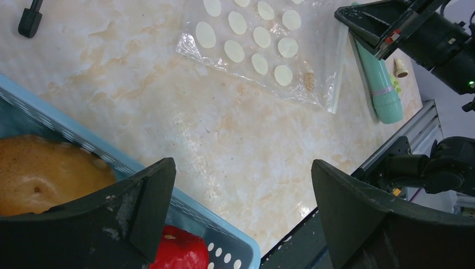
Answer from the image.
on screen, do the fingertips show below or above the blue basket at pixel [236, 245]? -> above
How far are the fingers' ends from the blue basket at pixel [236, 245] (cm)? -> 10.4
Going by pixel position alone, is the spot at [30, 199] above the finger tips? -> no
